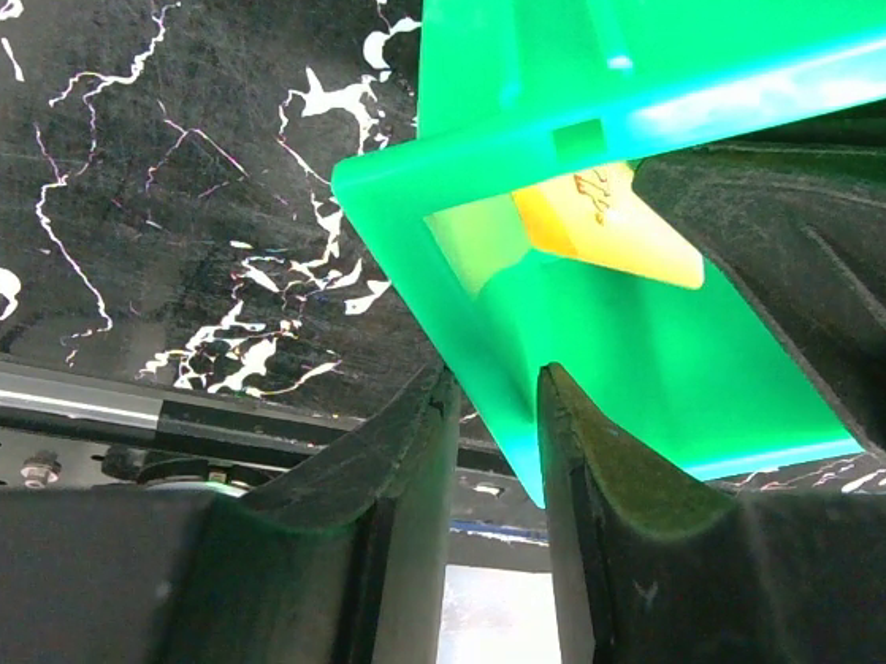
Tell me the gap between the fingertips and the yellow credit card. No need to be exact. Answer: 0.05 m
